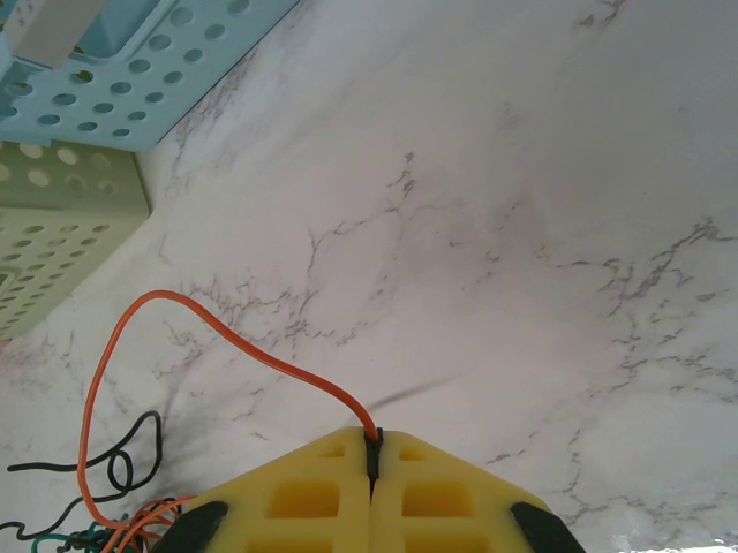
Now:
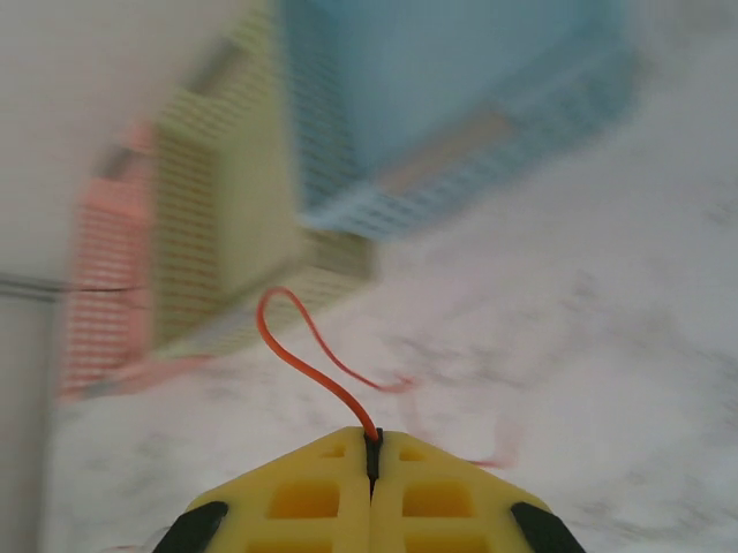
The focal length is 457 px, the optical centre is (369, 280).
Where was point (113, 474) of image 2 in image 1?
out of view
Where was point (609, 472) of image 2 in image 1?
[466, 450]
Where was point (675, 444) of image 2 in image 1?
[549, 401]
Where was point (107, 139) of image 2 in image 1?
out of view
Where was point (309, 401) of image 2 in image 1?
[116, 385]
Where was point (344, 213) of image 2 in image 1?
[14, 111]
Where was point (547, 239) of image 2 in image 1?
[349, 104]
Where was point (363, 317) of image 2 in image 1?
[150, 264]
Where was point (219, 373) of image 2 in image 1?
[22, 361]
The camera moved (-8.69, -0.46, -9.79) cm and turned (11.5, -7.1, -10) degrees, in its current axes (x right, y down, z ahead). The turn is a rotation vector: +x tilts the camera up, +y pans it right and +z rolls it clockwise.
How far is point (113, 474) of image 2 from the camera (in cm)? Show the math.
Match in image 1: out of view, so can't triangulate
Depth by eye ≈ 57.4 cm
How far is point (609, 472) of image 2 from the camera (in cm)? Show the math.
Match in image 1: (466, 450)
Lens distortion: small
With the camera's turn undone = (466, 450) rotated by (-11.5, 7.1, 10) degrees = (496, 595)
Disparity in y = 595 − 472 = 123 px
Pixels from centre = 595 − 280 = 315 px
Depth = (focal length × move down − pixels from centre × move ahead) / disparity = (457 × (-0.46) − 315 × (-9.79)) / 123 = (-210.22 − (-3083.85)) / 123 = 2873.63 / 123 = 23.4 cm
